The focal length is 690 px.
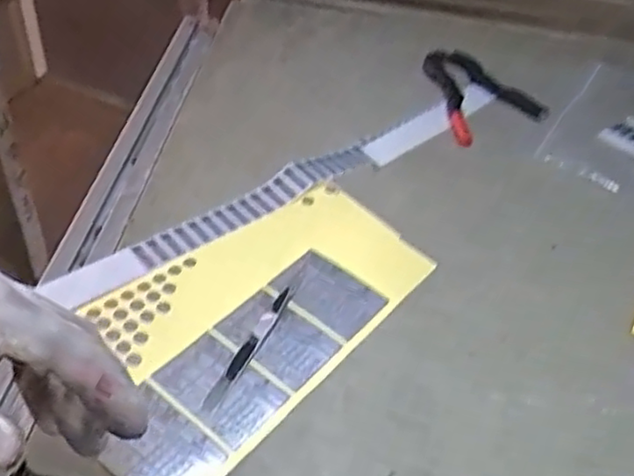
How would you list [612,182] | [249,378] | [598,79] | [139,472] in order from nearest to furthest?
[139,472] → [249,378] → [612,182] → [598,79]

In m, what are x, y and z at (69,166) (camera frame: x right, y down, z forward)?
(-0.572, -0.165, 1.595)

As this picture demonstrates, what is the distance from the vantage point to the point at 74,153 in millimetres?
1599

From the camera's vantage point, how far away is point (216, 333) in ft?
1.525

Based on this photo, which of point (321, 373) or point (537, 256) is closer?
point (321, 373)

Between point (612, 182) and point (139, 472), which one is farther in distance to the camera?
point (612, 182)

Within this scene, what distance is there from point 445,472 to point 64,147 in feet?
4.595

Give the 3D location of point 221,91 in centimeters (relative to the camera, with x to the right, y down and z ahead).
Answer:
(-9.7, -14.9, 70.7)

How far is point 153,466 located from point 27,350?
0.497ft

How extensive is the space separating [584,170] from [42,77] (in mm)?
1350

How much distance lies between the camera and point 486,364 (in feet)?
1.588

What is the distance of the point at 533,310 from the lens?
52.9 centimetres

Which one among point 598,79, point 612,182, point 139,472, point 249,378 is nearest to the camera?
point 139,472

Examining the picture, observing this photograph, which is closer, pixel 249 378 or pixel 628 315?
pixel 249 378

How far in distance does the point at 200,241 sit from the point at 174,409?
0.151 m

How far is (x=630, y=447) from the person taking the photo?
1.468ft

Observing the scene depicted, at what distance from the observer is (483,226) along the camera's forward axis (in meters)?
0.597

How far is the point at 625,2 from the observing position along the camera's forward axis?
887 mm

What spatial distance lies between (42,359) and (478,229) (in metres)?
0.409

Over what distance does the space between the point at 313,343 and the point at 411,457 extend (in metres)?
0.099

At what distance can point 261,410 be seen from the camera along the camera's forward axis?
1.403ft

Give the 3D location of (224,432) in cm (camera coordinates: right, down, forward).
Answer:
(-5.6, 11.7, 41.3)

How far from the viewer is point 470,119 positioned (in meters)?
0.717
